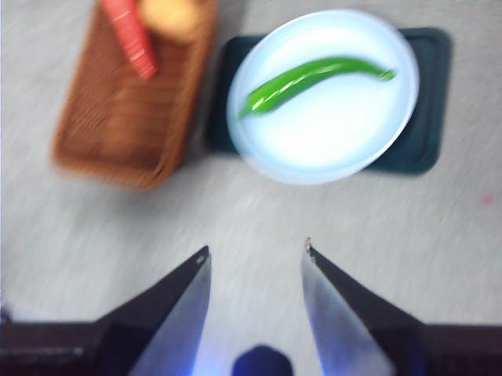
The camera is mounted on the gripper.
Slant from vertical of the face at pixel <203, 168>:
90°
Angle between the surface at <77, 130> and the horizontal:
77°
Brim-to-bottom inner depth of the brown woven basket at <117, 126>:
5 centimeters
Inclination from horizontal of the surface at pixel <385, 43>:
47°
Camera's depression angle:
65°
